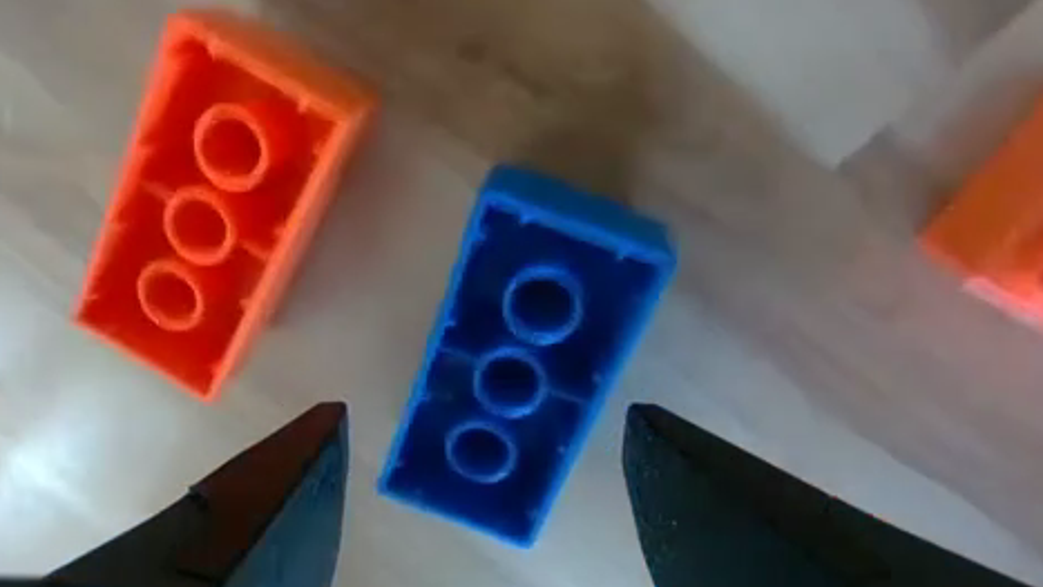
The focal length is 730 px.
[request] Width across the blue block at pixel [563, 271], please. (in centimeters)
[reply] Around 3 centimeters.
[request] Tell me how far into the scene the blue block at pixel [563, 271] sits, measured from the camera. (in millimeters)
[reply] Around 117 millimeters.
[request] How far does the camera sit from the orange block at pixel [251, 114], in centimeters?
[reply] Around 12 centimeters.
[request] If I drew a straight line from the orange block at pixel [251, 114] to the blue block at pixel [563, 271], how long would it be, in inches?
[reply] Around 2 inches.
